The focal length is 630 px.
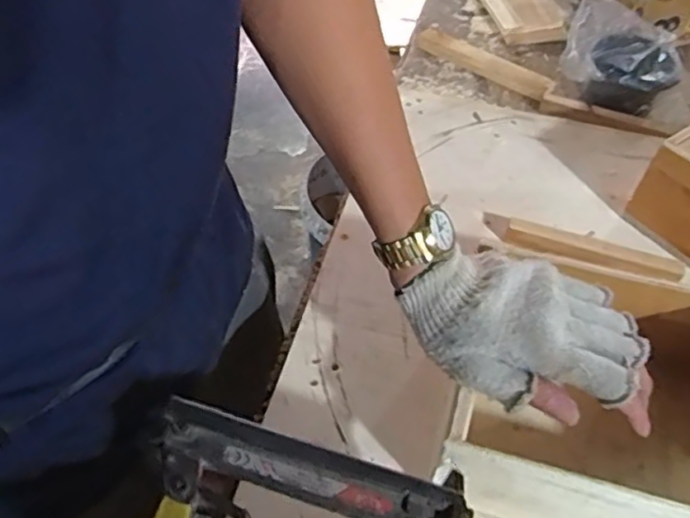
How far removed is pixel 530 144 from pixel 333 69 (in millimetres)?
402

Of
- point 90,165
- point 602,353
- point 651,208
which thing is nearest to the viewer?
point 90,165

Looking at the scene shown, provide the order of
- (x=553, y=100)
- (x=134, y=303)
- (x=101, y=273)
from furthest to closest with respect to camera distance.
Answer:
(x=553, y=100) → (x=134, y=303) → (x=101, y=273)

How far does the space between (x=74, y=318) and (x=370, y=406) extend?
0.27m

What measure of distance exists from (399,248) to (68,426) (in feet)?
0.82

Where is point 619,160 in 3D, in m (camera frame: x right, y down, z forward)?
(0.300, -0.111, 0.710)

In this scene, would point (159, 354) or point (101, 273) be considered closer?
point (101, 273)

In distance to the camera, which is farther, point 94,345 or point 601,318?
point 601,318

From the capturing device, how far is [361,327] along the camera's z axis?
566 millimetres

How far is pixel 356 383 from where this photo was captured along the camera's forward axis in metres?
0.54

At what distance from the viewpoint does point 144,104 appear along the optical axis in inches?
11.83

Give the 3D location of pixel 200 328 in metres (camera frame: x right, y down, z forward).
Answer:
(-0.114, 0.053, 0.488)

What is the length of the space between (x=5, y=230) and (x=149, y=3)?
0.13 m

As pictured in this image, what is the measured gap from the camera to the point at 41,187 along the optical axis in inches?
11.29

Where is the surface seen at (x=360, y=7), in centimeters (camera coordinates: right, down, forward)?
(0.8, -15.4, 37.4)

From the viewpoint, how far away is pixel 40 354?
329 mm

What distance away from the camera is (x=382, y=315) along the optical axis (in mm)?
572

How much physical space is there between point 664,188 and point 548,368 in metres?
0.29

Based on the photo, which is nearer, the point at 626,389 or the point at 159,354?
the point at 626,389

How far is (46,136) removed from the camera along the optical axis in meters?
0.27

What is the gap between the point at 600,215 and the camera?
2.170ft

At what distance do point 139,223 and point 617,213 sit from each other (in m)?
0.51

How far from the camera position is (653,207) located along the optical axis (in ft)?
2.05
